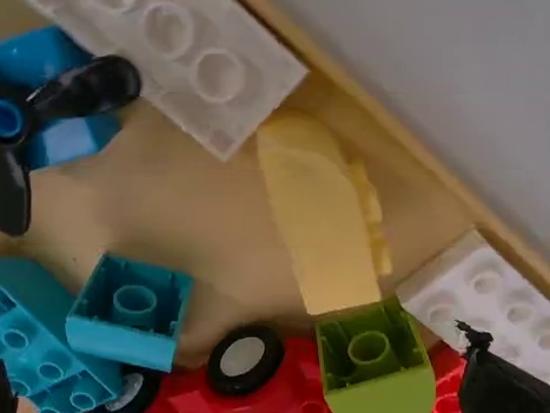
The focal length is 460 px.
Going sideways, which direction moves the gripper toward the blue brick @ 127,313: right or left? left
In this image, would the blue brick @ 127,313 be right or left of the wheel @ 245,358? left
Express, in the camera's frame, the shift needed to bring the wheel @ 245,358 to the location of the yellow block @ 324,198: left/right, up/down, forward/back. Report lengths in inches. right by 0.7, then up by 2.0, then back by 1.8
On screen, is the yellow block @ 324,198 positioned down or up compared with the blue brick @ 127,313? up
